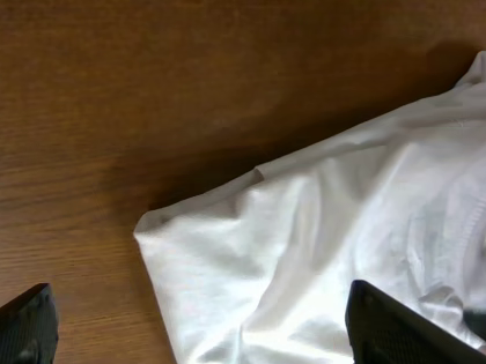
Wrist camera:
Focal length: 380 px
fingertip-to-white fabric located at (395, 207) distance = 16 cm.
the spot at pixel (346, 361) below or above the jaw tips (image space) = Below.
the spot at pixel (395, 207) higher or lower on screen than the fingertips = Higher.
